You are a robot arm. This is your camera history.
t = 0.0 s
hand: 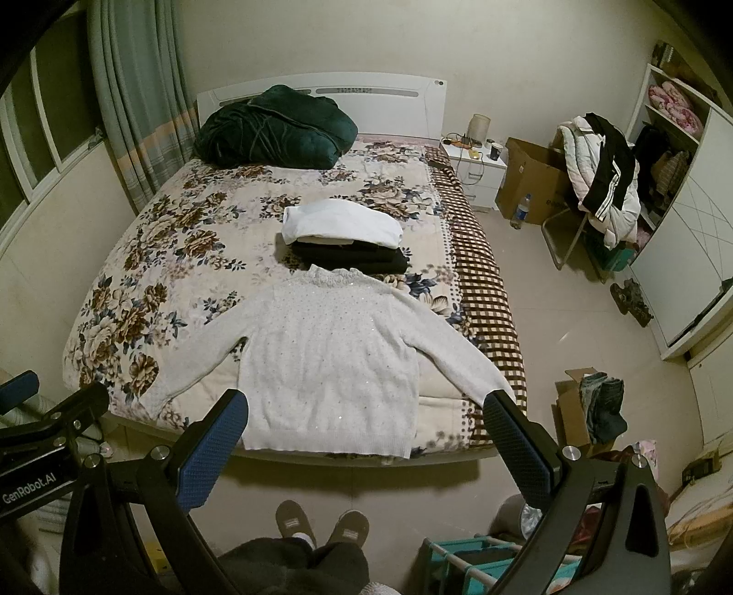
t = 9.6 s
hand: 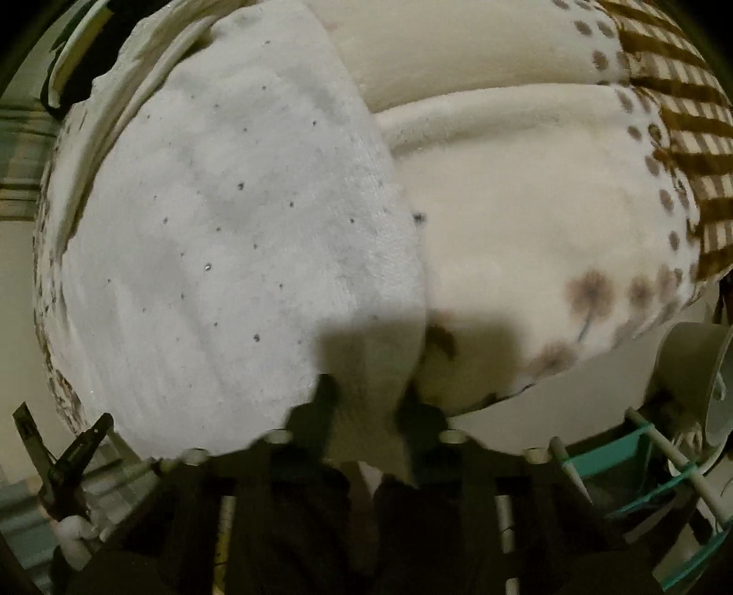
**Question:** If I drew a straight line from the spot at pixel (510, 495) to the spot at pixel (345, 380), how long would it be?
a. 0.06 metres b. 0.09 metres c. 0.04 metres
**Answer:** b

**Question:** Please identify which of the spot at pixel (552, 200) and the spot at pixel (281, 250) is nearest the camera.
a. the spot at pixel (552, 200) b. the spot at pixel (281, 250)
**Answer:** a

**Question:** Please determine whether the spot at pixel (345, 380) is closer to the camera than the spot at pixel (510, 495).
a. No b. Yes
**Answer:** a

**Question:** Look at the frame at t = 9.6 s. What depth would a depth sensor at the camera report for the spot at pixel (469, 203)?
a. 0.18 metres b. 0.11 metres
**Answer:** b

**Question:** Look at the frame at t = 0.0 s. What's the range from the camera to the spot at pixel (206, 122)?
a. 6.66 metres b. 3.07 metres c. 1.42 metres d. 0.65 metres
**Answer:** c

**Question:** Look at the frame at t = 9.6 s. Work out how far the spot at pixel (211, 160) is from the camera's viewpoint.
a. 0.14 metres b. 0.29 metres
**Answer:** a

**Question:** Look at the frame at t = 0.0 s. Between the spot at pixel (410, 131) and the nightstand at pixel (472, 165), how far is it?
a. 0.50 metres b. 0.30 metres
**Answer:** a

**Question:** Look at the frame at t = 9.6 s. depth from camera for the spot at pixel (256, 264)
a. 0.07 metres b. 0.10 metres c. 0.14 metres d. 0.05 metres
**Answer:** c

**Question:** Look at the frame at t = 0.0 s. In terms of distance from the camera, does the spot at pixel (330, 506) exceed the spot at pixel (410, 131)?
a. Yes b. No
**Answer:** b

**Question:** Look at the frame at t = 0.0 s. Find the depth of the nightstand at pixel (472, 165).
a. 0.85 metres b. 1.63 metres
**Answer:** b

